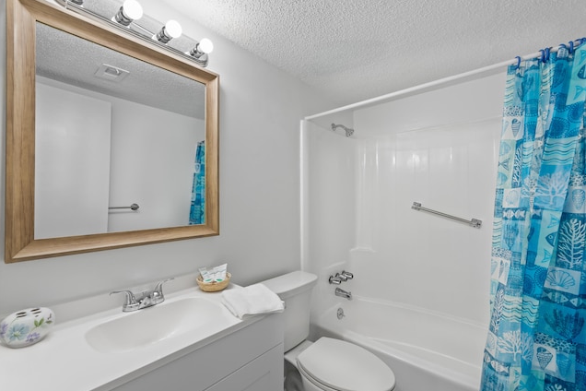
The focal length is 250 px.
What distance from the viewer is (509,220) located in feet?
3.92

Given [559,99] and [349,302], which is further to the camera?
[349,302]

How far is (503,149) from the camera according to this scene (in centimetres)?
126

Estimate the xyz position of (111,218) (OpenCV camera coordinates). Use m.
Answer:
(-0.76, 0.09, 1.05)

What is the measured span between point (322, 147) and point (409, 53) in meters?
0.91

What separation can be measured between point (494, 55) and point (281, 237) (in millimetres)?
1894

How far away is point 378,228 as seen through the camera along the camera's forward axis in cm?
251

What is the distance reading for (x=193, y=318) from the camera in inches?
45.3

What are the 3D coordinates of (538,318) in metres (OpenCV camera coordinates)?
(1.08, 0.54, 1.12)

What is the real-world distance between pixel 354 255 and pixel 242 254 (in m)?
1.40

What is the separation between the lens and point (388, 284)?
241 cm

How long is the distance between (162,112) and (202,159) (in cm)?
29

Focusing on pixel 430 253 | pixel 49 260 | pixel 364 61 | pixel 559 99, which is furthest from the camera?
pixel 430 253

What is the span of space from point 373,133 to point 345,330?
71.8 inches

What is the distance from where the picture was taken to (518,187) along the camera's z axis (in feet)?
3.89

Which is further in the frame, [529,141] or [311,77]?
[311,77]

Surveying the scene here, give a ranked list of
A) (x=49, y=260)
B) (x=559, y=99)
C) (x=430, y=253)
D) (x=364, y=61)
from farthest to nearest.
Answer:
(x=430, y=253) → (x=364, y=61) → (x=559, y=99) → (x=49, y=260)

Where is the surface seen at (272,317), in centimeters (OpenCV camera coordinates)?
(-9, 53, 109)

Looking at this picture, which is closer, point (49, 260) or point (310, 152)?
point (49, 260)

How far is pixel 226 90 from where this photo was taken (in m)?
1.48

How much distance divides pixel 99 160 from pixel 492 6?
1.94m

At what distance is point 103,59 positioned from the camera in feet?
3.43

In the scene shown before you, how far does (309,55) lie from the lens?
1.67 metres
